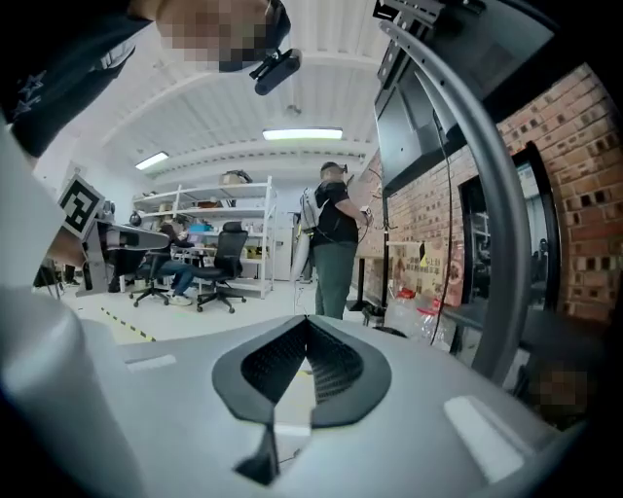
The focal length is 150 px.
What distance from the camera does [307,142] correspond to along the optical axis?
2.329 metres

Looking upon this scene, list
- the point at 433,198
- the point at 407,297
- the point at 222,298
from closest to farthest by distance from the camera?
1. the point at 407,297
2. the point at 433,198
3. the point at 222,298

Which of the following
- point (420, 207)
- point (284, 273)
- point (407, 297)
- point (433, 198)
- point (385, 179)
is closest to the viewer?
point (385, 179)

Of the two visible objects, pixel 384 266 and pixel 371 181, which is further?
pixel 371 181

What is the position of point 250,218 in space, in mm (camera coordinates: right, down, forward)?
(-1118, -543, 2740)

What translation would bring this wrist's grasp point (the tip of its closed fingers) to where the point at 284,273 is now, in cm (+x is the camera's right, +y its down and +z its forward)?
(-56.7, 63.3, 346.2)

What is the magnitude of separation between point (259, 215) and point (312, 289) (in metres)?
1.748

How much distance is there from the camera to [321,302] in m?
1.264

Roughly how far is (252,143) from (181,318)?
2939mm

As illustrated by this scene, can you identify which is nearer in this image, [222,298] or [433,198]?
[433,198]

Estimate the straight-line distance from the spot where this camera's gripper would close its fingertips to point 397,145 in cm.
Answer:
61.3

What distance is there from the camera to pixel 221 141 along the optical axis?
7.317ft

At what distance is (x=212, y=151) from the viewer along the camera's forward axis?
2368 mm

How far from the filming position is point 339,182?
1.132 m

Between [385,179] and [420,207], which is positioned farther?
[420,207]

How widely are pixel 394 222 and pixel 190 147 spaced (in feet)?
12.980

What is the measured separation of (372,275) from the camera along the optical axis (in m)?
2.162

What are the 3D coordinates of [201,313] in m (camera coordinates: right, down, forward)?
(-1.094, 0.700, 1.250)

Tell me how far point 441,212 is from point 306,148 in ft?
8.122

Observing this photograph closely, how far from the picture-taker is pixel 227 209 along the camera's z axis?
2.146 m

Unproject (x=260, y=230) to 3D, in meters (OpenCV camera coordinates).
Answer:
(-0.760, -0.257, 2.282)

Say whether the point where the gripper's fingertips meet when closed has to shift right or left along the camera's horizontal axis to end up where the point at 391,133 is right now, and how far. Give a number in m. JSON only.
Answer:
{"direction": "right", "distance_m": 0.344}

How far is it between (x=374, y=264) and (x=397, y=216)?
852 mm

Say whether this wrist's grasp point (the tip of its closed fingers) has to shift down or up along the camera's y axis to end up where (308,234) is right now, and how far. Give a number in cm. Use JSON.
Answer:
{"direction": "up", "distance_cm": 14.3}

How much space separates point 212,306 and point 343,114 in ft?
10.206

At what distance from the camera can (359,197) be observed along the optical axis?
2.872 metres

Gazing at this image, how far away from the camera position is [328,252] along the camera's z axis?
1.078 m
